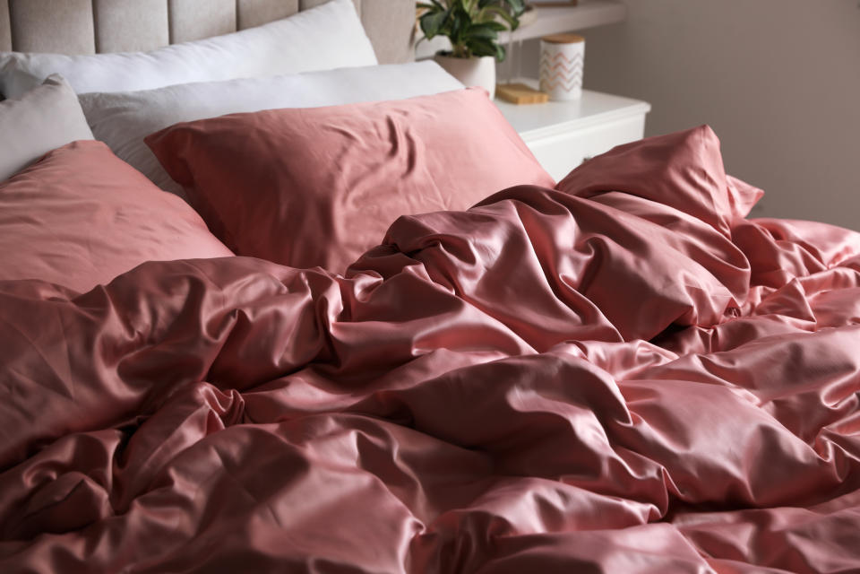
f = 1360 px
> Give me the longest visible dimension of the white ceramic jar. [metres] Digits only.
0.15
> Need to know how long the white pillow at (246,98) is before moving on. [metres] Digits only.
0.63
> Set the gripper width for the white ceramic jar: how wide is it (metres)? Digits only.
0.10
